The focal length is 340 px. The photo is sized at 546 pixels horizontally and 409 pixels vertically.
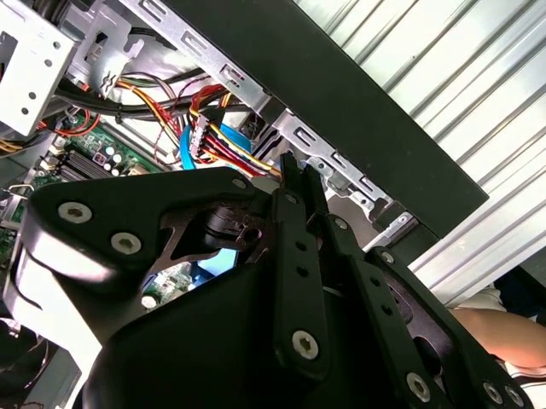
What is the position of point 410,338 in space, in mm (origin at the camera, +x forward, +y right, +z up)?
(80, 33, -32)

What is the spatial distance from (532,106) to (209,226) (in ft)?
1.248

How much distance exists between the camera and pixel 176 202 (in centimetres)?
9.0

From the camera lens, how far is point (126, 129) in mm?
334

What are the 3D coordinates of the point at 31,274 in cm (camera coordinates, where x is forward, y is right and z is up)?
(7.0, -5.0, -1.5)

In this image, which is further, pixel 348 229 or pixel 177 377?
pixel 348 229

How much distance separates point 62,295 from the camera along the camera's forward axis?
0.218ft

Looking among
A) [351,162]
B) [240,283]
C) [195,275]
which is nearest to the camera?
[240,283]

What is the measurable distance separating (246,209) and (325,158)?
8.3 cm

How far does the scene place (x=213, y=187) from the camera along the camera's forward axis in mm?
105

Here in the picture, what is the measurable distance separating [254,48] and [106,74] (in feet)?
0.548

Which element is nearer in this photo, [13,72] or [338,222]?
[338,222]

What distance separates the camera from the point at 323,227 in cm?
12.5

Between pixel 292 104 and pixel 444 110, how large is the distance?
0.247m

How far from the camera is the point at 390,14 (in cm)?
29.8

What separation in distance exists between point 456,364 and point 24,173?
40.9 centimetres

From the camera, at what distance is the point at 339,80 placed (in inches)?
6.22

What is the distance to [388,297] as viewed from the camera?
3.60 inches

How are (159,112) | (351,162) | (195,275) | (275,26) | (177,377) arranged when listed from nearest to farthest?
(177,377)
(275,26)
(351,162)
(195,275)
(159,112)

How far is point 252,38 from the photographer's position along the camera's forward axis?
0.149 meters

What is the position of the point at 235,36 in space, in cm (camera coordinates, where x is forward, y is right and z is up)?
(14.9, -1.6, 7.4)

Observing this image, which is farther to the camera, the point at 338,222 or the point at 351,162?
the point at 351,162

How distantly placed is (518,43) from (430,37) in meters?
0.084
